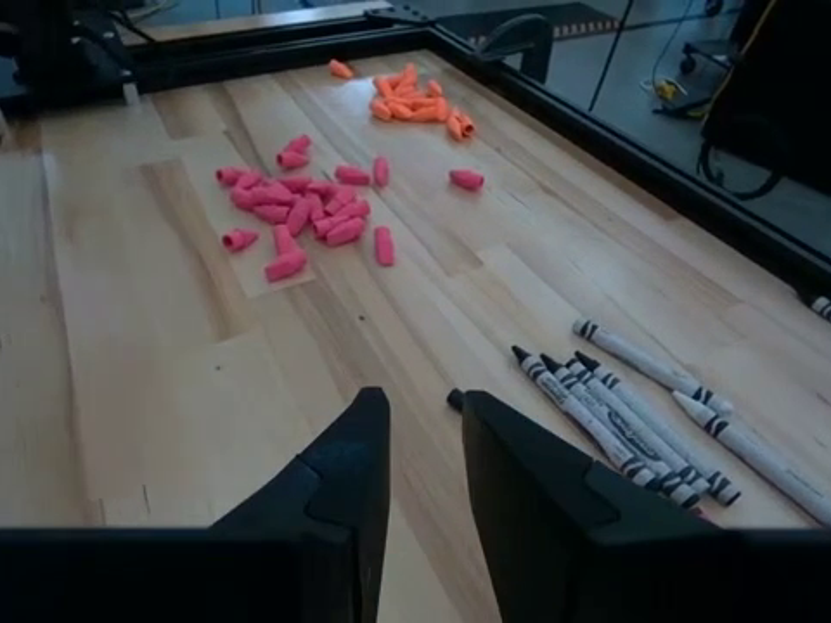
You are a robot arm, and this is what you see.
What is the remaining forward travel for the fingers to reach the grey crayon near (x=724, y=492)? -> Roughly 9.0cm ahead of the tips.
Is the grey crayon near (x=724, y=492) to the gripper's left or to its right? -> Right, as far as I can tell.
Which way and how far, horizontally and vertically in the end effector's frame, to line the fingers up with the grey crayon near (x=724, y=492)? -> Move 12.8cm to the right and 9.0cm down.
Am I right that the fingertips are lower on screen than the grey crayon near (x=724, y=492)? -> No.
